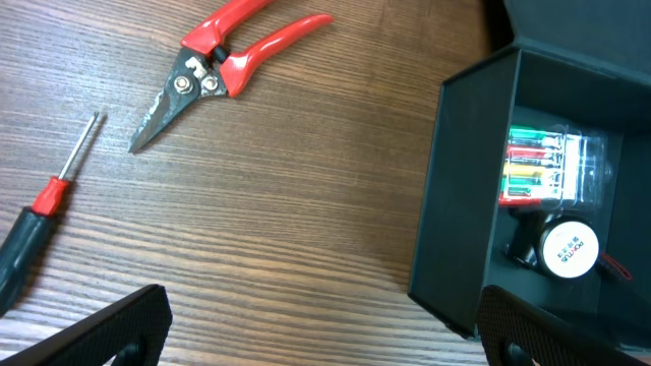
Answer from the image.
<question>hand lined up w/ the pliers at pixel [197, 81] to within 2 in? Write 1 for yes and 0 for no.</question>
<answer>0</answer>
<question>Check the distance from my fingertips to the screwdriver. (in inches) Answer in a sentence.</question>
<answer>The screwdriver is located 8.4 in from the end effector's fingertips.</answer>
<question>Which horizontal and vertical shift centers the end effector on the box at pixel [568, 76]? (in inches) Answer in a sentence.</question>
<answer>For a straight-on approach to the box, shift the end effector 6.5 in right and 1.6 in up.</answer>
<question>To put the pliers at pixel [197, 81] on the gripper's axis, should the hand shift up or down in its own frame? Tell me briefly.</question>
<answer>Move up.</answer>
